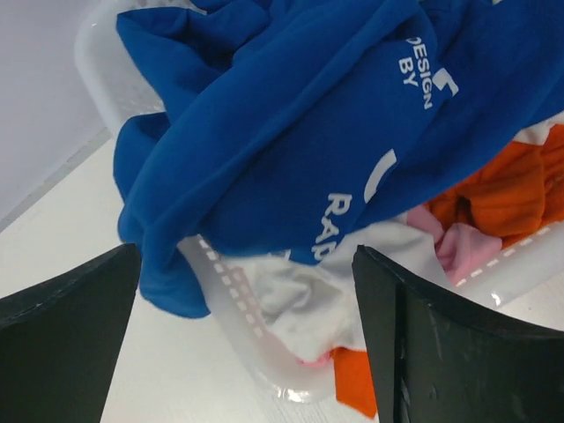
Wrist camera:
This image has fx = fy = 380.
> Tell me the name of whichever is closer to the gripper's fingertips, the blue shirt at (283,115) or the orange shirt at (521,186). Format: JSON
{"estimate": "blue shirt"}
> If the orange shirt at (521,186) were picked up and set down at the white lattice basket at (239,300), which way would it have moved across the image: left or right? Format: JSON
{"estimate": "left"}
> Gripper needs clearance from the crumpled white shirt at (300,300). Right or left? Format: JSON
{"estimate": "left"}
> To get the blue shirt at (283,115) over to the white lattice basket at (239,300), would it have to move closer to the camera or farther from the camera? Format: JSON
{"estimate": "farther"}
> If the robot picked up the orange shirt at (521,186) and carried it over to the white lattice basket at (239,300), would it move up or down in the image? Format: JSON
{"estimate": "down"}
> To reach the crumpled white shirt at (300,300) in this image, which way should the orange shirt at (521,186) go vertically? Format: JSON
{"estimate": "down"}
